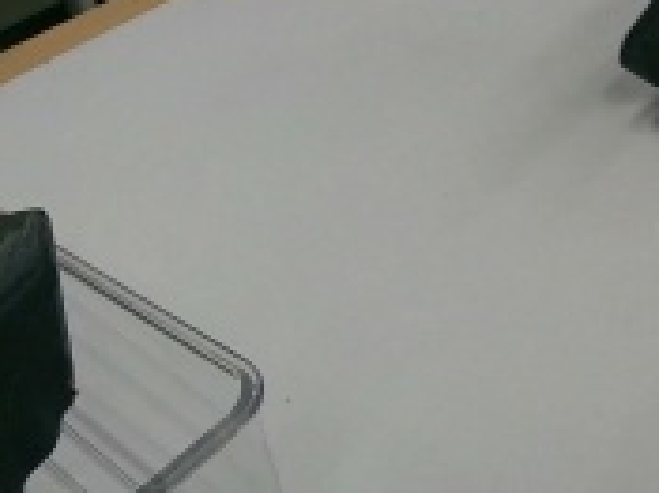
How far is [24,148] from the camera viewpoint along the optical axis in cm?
39.0

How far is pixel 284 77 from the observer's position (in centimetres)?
40.6

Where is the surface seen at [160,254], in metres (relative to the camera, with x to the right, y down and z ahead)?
(-0.061, 0.003, 0.303)

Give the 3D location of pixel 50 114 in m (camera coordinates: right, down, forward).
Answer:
(-0.137, -0.065, 0.415)

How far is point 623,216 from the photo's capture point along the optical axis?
10.89 inches

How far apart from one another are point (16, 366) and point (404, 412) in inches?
6.08

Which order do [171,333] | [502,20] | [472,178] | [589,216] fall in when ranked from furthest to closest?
[502,20], [472,178], [589,216], [171,333]

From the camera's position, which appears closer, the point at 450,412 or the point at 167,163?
the point at 450,412

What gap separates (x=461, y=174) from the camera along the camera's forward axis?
312 millimetres

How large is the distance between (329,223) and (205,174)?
0.229 ft

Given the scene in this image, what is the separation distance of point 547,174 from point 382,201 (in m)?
0.06

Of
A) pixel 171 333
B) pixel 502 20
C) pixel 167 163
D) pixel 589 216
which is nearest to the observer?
pixel 171 333

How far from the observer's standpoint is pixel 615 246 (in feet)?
0.87

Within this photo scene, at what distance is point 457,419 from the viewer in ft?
0.71

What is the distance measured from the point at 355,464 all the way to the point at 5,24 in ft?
6.01

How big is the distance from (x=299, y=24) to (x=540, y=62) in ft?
0.47

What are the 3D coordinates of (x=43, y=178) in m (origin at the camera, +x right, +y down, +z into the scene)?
(-0.123, -0.029, 0.363)

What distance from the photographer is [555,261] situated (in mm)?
263

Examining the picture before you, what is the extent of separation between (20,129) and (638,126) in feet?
0.93

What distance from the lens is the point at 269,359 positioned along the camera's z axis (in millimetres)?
249

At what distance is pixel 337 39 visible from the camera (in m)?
0.43

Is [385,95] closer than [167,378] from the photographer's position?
No

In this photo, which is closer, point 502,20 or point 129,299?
point 129,299
